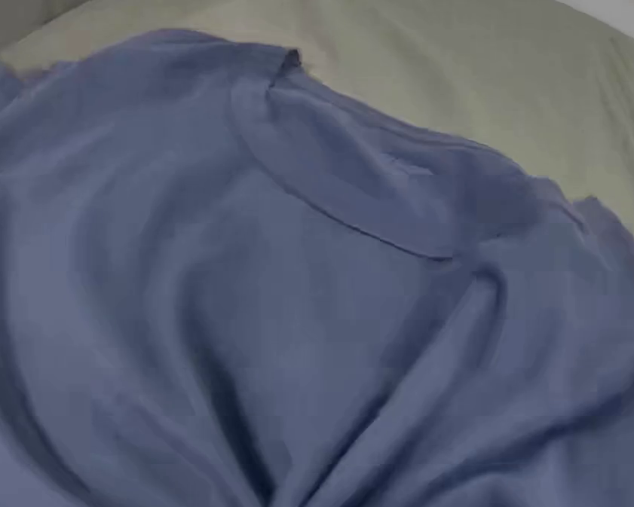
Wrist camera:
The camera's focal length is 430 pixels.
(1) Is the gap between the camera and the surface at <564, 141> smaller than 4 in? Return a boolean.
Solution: False
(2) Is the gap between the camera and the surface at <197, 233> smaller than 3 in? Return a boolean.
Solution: False
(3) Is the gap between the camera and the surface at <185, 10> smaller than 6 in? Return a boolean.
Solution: False
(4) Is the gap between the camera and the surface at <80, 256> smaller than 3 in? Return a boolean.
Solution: False
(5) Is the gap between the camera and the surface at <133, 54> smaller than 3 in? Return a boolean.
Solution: False
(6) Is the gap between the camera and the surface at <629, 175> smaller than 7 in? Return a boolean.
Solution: False
